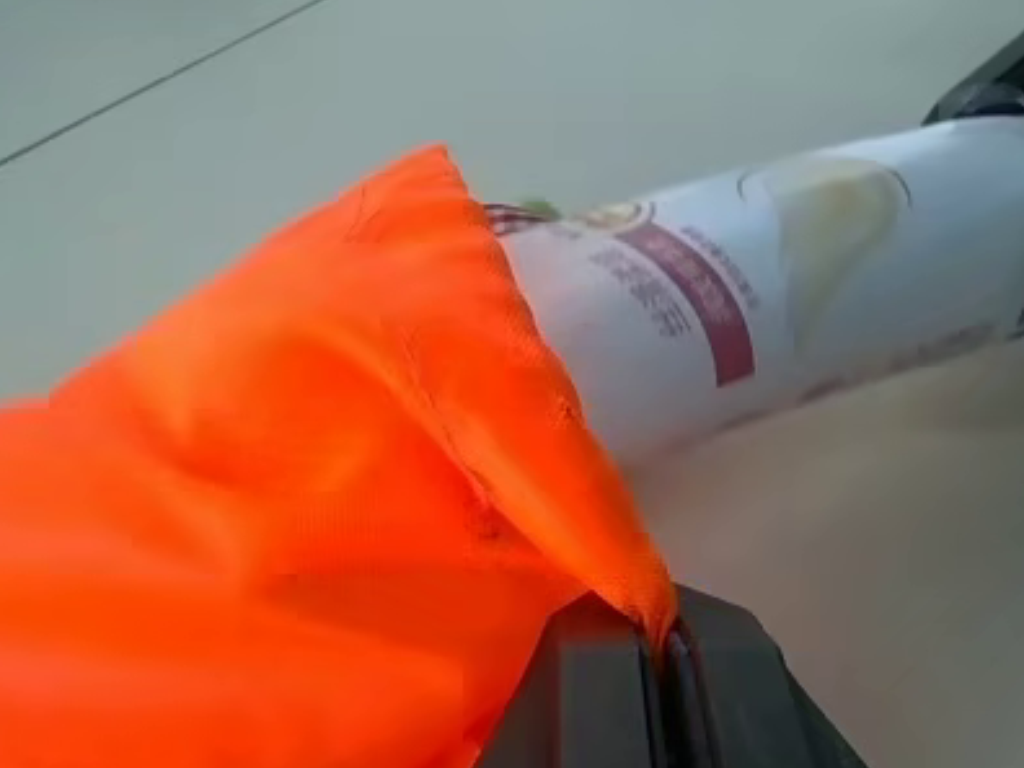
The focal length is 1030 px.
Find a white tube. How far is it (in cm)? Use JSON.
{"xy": [720, 301], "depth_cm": 15.2}
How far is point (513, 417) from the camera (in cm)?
9.9
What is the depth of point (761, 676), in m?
0.08
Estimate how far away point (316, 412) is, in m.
0.13
